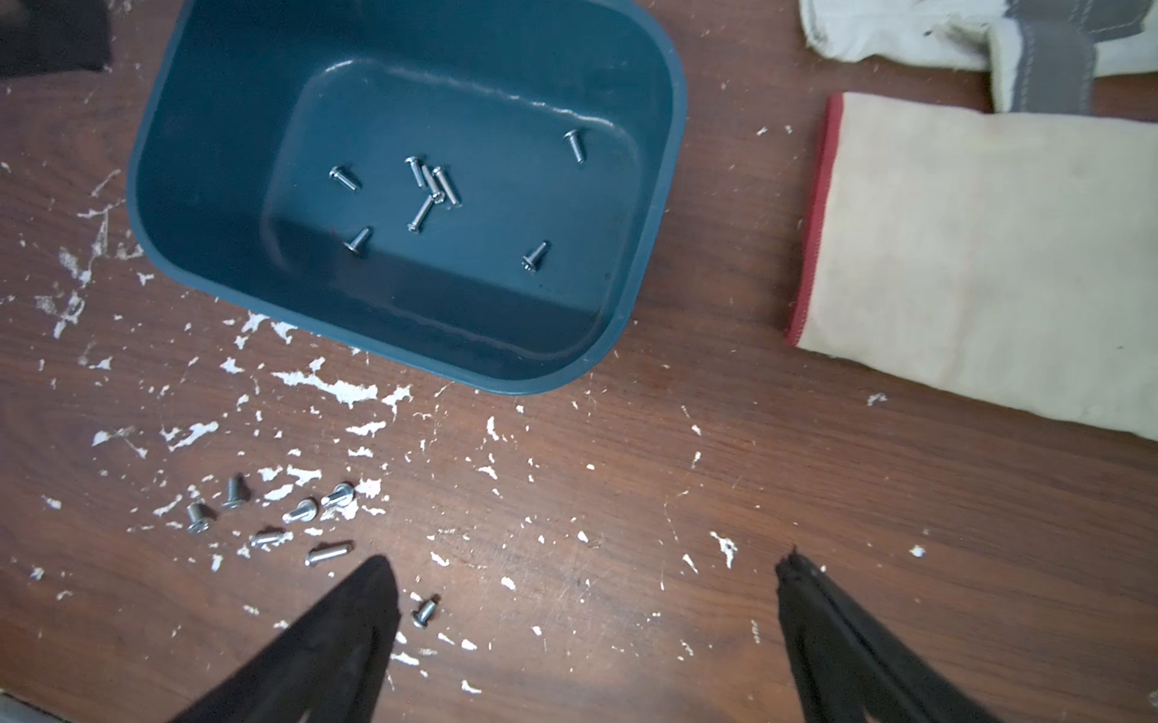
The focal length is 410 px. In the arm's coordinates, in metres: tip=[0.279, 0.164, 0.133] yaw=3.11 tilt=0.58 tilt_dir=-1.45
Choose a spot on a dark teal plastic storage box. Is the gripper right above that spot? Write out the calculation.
Dark teal plastic storage box: pixel (299, 86)
Where the gripper would land: (607, 478)
Offset right in the picture: about -0.188 m
Offset up in the picture: about 0.217 m
Picture right, in the arm's axes = (cos(yaw), sin(yaw)) = (cos(3.11), sin(3.11)) = (-1.000, 0.032)
Picture up, in the arm's axes = (-sin(yaw), cos(yaw)) = (-0.032, -1.000)
Move = offset right * picture right + offset up * picture up = -0.188 * (-1.000, 0.032) + 0.217 * (-0.032, -1.000) = (0.181, -0.223) m
Goal = tip + move = (0.279, 0.164) + (0.181, -0.223) = (0.460, -0.059) m
Length of the move = sqrt(0.181^2 + (-0.223)^2) = 0.287 m
Lined up (within 0.02 m)? 0.287 >= 0.02, so no
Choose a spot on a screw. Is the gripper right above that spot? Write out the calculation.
Screw: pixel (339, 174)
Where the gripper would land: (607, 478)
Offset right in the picture: about -0.162 m
Offset up in the picture: about 0.167 m
Picture right, in the arm's axes = (cos(yaw), sin(yaw)) = (cos(3.11), sin(3.11)) = (-1.000, 0.032)
Picture up, in the arm's axes = (-sin(yaw), cos(yaw)) = (-0.032, -1.000)
Move = offset right * picture right + offset up * picture up = -0.162 * (-1.000, 0.032) + 0.167 * (-0.032, -1.000) = (0.157, -0.172) m
Goal = tip + move = (0.279, 0.164) + (0.157, -0.172) = (0.436, -0.008) m
Length of the move = sqrt(0.157^2 + (-0.172)^2) = 0.233 m
Lined up (within 0.02 m)? 0.233 >= 0.02, so no
